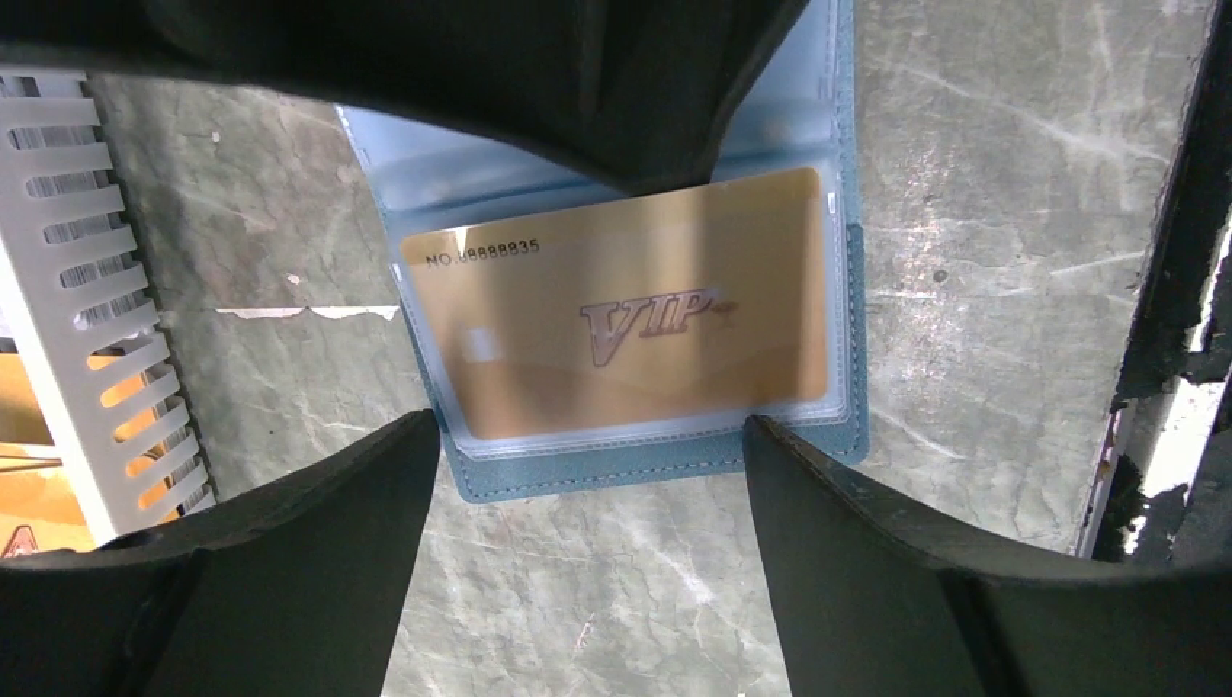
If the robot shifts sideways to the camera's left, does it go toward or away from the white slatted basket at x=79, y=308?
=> toward
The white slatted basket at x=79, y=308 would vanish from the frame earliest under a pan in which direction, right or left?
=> right
